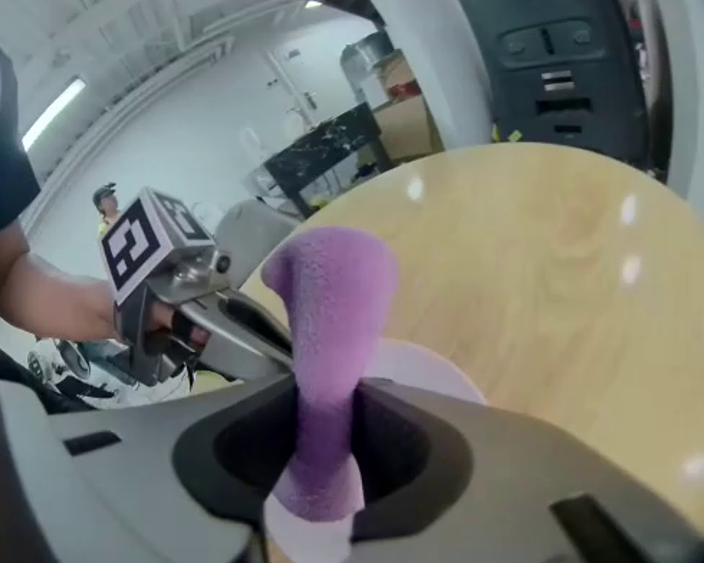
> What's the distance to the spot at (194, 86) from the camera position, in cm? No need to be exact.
Approximately 158 cm.
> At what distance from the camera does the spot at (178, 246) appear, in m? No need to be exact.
Approximately 0.12 m.
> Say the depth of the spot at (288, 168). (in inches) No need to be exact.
Approximately 26 in.
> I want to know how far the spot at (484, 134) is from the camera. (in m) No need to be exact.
Approximately 0.84 m.
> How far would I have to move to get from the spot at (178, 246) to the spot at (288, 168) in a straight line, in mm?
Approximately 653 mm.
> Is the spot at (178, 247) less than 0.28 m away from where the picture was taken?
Yes.
